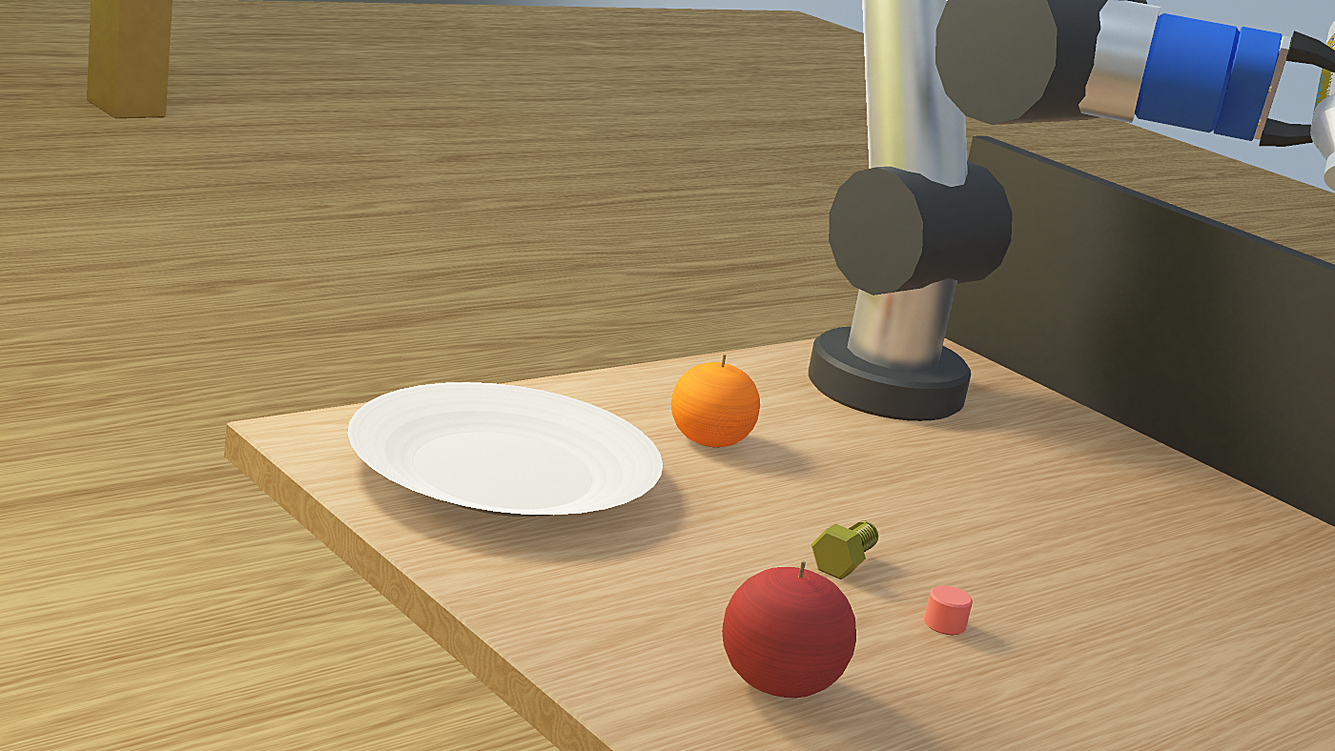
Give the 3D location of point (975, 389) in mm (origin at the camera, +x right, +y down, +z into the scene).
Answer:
(275, 12, 1611)

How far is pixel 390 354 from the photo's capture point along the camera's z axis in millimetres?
3183

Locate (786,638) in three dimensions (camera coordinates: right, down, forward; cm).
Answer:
(6.7, 14.9, 102.0)

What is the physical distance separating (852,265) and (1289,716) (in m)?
0.536

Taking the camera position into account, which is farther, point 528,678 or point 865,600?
point 865,600

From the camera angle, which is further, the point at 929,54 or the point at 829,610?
the point at 929,54

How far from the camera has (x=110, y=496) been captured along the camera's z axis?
8.261 feet

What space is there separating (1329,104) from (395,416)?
26.79 inches

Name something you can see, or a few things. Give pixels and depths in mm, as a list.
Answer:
- bolt [843,548]: 1206 mm
- cylinder [948,610]: 1158 mm

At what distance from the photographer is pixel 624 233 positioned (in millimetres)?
4101

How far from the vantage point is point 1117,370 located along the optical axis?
1.630 metres

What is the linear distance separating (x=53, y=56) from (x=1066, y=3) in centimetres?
411.1

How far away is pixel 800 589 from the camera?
1035mm

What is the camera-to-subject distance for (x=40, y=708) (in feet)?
6.621

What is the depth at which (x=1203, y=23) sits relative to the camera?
1.220m

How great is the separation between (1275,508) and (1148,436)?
142mm

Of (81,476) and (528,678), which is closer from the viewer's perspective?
(528,678)

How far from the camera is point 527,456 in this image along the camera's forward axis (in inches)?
51.66
